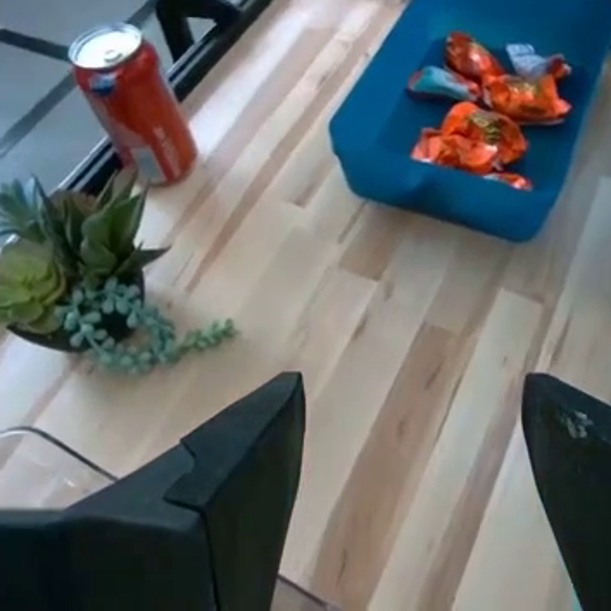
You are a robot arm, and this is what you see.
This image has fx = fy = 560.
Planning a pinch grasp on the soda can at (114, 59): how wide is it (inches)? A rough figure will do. Around 2in, I'd say.
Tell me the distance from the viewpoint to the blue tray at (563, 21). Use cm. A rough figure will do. The depth is 53cm.
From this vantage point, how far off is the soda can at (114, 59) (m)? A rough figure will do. Approximately 0.41m.
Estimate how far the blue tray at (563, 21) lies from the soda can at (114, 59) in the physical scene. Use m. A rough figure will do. About 0.40m, straight-line.
